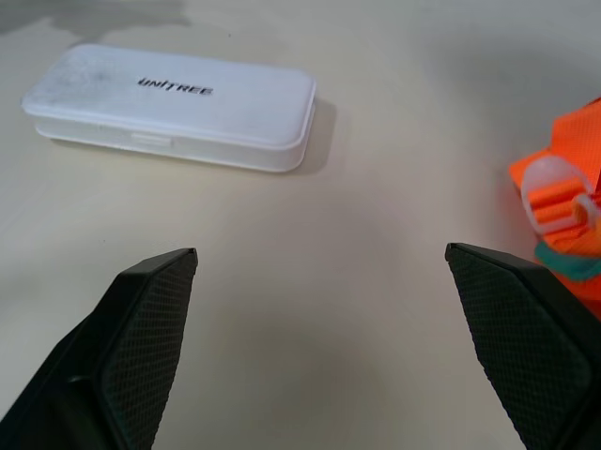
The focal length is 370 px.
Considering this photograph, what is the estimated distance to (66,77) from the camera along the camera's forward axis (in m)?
0.222

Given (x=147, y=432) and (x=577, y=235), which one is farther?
(x=577, y=235)

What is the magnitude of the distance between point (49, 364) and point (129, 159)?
0.188 meters

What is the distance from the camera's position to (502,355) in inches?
2.96

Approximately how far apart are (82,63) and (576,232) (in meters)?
0.299

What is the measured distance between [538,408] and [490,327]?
0.061ft

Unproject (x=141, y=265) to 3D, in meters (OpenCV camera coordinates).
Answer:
(-0.034, 0.009, 0.080)

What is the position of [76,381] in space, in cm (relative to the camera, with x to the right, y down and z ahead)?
(-3.3, 2.3, 5.5)

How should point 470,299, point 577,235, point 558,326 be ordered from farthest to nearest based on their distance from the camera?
point 577,235 > point 470,299 > point 558,326

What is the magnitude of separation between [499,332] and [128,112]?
0.679 ft

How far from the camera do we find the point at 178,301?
8.9 cm

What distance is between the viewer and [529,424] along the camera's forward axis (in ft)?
0.220

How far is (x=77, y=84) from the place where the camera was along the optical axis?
21.8 cm

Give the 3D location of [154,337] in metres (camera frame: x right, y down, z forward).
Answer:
(-0.028, 0.022, 0.072)

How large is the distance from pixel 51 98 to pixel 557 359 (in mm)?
256

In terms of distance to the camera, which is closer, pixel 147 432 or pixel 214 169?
pixel 147 432

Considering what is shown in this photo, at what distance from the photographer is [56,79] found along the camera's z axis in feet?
0.724

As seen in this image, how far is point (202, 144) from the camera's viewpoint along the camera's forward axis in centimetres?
20.9

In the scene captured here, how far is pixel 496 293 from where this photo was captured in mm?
78

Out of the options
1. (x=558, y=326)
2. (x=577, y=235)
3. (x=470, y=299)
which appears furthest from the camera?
(x=577, y=235)

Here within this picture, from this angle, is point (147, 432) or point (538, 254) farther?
point (538, 254)

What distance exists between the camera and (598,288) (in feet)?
0.573

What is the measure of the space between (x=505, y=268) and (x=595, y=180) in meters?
0.154
